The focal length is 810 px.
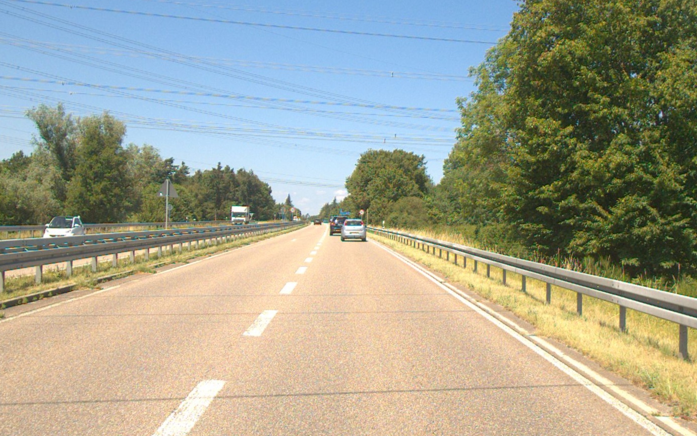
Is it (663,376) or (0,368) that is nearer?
(663,376)

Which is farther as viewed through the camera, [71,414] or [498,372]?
[498,372]

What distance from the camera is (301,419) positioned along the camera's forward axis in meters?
6.29

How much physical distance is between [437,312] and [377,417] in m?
7.17

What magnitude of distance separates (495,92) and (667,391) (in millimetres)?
29468

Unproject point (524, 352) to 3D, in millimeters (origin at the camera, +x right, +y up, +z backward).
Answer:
(2041, -1486, -9395)

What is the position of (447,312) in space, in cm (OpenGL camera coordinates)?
(164, -149, -1349)

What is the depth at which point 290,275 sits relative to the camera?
21.6 m

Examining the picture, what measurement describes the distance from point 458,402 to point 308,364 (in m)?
2.20

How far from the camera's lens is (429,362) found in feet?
28.7

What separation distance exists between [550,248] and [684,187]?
16.6 ft

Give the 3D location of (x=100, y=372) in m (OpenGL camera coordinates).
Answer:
(-2.43, -1.44, -8.06)

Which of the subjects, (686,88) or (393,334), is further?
(686,88)

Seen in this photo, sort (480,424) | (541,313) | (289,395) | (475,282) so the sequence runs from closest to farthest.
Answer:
(480,424), (289,395), (541,313), (475,282)

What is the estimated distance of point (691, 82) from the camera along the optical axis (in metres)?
22.8

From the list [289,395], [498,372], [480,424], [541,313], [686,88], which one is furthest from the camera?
[686,88]

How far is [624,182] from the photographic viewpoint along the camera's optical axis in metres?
23.8

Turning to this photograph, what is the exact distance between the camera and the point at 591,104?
24338 mm

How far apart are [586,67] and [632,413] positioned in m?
20.4

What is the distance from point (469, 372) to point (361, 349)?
1.71 metres

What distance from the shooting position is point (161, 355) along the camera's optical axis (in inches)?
360

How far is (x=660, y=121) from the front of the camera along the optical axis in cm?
2667

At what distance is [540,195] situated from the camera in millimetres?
26282
